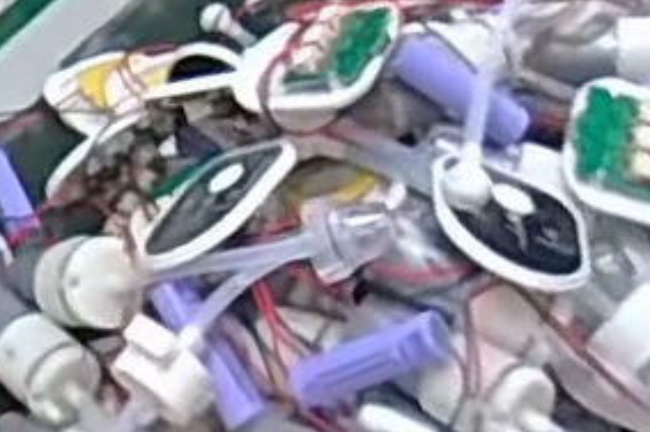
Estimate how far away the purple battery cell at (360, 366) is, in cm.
43.2
